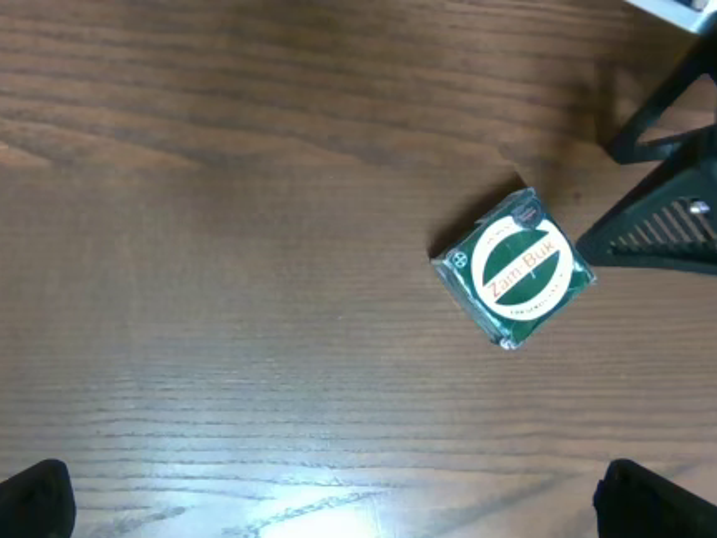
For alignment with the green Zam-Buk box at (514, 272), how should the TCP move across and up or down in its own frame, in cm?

10 to the right, then 4 down

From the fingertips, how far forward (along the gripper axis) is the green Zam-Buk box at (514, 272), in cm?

19

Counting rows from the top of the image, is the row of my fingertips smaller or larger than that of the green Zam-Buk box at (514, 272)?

larger

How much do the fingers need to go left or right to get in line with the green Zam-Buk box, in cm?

10 to the right

